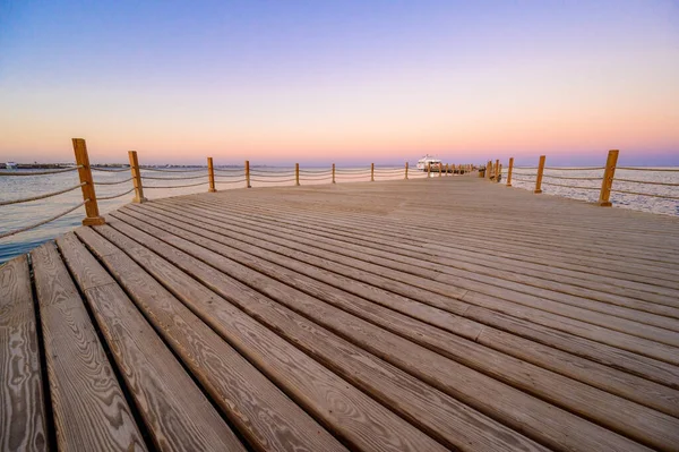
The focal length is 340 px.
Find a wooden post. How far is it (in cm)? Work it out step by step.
Position in the image: (86, 184)
Edges: (78, 138), (94, 224)
Size in pixels = √((94 - 78)² + (224 - 138)²) = 87 px
Actual size ≈ 105.0 cm
Distance = focal length · actual size / size in pixels = 340 · 105.0 / 87 = 410.3 cm
